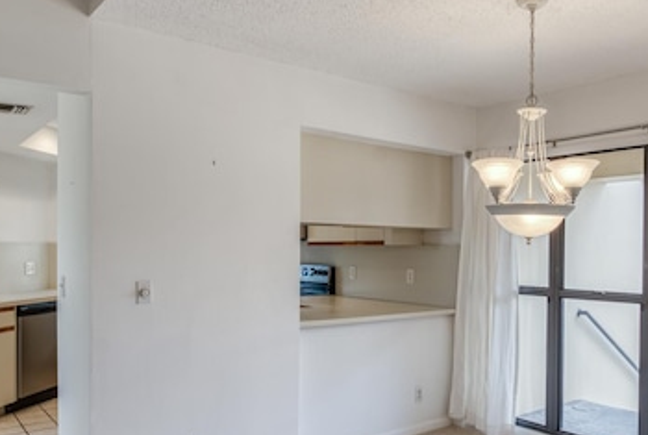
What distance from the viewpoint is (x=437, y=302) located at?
190 inches

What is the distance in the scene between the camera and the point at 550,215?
2298mm

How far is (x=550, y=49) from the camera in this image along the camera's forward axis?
3262 millimetres

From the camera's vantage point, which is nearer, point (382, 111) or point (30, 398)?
point (382, 111)

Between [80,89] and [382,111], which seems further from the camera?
[382,111]

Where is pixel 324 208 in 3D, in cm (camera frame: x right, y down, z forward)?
(2, -6, 424)

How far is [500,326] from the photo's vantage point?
168 inches

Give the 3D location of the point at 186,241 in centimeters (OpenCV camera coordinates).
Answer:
(-73, 14, 339)

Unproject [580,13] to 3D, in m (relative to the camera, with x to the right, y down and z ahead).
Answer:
(1.22, -0.97, 2.76)

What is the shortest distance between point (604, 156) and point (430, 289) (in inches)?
70.1

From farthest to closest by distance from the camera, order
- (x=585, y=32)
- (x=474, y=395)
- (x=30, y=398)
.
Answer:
(x=30, y=398)
(x=474, y=395)
(x=585, y=32)

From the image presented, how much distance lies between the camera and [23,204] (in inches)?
252

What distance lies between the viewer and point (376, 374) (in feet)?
13.9

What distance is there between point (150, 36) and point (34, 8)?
52 cm

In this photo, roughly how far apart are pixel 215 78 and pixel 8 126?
2.42 metres

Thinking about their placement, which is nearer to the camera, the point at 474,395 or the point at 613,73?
the point at 613,73

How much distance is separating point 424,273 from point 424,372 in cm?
89

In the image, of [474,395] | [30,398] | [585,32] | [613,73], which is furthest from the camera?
[30,398]

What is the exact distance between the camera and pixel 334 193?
4298 mm

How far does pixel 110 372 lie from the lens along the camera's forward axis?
3140mm

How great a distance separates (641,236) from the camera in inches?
142

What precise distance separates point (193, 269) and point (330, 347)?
1.13m

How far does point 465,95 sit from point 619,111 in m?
1.11
